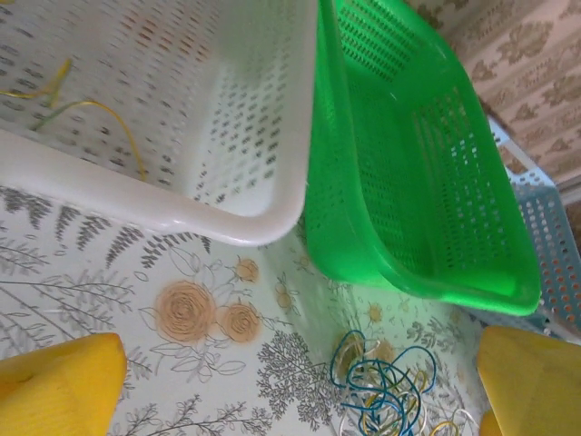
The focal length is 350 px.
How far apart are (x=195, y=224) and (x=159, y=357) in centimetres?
11.5

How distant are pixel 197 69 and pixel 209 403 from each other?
0.876 feet

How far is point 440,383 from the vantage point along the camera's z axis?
0.352 metres

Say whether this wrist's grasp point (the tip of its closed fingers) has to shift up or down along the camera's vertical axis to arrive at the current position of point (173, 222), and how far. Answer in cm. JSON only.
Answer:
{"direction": "up", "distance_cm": 3.3}

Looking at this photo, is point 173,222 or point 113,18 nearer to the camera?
point 173,222

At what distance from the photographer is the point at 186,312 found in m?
0.231

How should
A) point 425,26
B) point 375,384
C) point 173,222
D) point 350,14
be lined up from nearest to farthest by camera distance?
point 173,222 → point 375,384 → point 350,14 → point 425,26

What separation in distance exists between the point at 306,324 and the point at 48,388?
0.229 meters

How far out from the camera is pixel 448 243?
16.53 inches

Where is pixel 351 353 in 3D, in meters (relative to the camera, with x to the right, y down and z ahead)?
(0.049, 0.115, 0.300)

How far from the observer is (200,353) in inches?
8.89

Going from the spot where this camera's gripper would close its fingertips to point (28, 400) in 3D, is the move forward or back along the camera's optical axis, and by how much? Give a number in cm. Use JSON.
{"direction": "back", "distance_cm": 3.0}

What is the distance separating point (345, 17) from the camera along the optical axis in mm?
426

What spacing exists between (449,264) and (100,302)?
1.176 feet

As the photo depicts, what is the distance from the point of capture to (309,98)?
0.220m

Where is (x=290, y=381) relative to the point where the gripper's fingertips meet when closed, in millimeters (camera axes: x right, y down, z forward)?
(-4, 84, 162)

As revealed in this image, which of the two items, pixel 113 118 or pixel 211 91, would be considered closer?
pixel 113 118

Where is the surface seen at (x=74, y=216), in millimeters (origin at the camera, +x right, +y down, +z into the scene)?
(-133, -1, 213)

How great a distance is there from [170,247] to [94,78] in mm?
133

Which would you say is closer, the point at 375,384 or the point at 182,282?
the point at 182,282

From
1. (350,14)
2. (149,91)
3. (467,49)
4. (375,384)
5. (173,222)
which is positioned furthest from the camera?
(467,49)

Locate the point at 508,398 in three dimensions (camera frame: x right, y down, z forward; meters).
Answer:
(0.050, 0.042, 0.082)

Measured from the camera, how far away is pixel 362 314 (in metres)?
0.325

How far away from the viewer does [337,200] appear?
26.4 centimetres

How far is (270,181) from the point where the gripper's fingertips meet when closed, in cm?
11.2

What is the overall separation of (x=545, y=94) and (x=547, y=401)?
684 millimetres

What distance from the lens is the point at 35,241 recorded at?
19.6 centimetres
